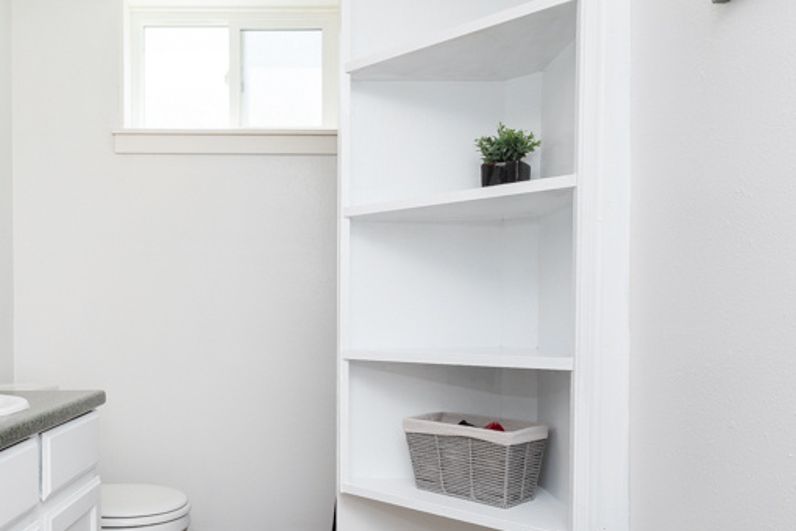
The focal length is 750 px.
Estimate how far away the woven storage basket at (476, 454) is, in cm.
166.2
